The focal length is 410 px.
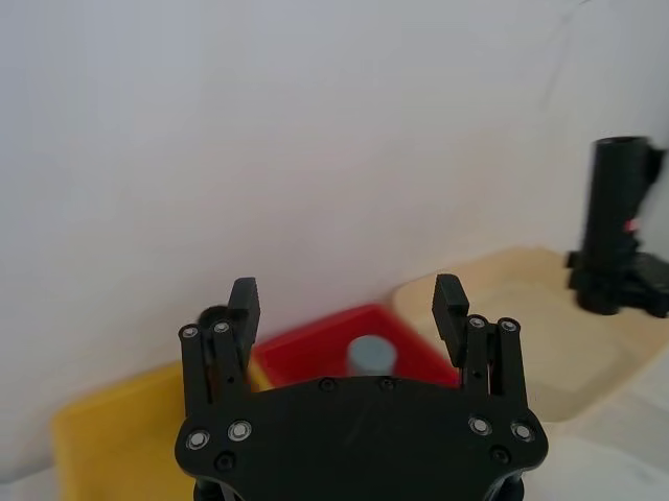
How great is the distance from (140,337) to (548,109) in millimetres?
593

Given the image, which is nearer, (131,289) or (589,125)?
(131,289)

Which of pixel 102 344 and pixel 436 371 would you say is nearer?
pixel 102 344

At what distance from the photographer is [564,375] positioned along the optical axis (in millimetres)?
586

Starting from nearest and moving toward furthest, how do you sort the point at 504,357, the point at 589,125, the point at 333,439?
1. the point at 333,439
2. the point at 504,357
3. the point at 589,125

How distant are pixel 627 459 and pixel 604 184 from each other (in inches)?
14.10

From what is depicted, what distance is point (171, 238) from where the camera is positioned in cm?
35.3

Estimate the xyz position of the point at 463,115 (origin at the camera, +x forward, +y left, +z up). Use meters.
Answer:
(0.485, -0.154, 0.162)

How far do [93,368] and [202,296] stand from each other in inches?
4.61

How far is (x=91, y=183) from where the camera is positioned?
0.970ft

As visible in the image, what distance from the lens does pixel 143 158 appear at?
307 millimetres

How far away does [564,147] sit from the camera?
25.65 inches

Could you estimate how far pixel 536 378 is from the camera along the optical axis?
0.575 m

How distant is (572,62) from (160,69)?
21.14 inches

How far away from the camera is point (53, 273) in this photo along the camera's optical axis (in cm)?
31.5

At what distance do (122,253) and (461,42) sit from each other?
1.273 feet

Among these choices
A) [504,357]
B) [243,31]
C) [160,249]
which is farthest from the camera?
[160,249]

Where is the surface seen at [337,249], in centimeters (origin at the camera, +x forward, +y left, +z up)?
(46.4, -0.4, 0.2)

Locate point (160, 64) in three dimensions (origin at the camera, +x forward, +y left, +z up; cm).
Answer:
(28.6, 12.1, 13.2)

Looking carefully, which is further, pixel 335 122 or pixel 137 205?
pixel 335 122

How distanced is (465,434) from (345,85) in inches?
13.30

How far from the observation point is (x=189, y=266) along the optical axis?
37.9 centimetres

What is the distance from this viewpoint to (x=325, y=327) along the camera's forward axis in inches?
19.83
